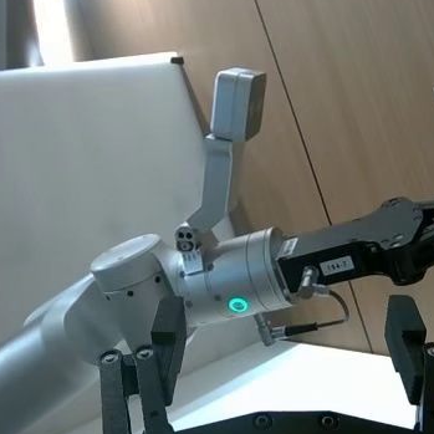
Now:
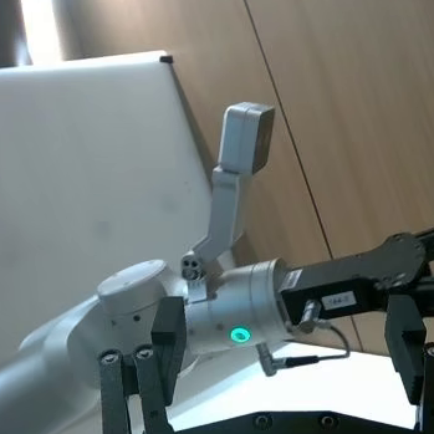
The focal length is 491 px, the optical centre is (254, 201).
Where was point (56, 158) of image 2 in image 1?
[68, 158]
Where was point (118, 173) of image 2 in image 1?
[129, 173]
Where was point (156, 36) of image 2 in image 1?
[167, 38]
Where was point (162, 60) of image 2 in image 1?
[172, 61]
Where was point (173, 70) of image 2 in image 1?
[183, 70]
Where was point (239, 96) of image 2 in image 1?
hidden
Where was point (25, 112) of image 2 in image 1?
[38, 112]
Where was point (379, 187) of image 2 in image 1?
[390, 187]
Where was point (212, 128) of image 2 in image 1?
hidden
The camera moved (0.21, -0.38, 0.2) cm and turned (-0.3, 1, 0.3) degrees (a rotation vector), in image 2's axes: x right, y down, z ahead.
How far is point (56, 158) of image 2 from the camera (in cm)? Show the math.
Same point in image 1: (68, 158)
Lens distortion: small
Without the rotation = (68, 158) rotated by (0.3, -1, -0.3) degrees = (58, 156)
Shift in x = 58 − 56 = 2 px, too small to triangulate
Estimated depth ≈ 96.5 cm
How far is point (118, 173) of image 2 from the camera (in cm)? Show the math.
Same point in image 1: (129, 173)
Lens distortion: small
Without the rotation = (129, 173) rotated by (0.3, -1, -0.3) degrees = (120, 171)
Shift in x = 120 − 118 = 2 px, too small to triangulate
Estimated depth ≈ 102.2 cm
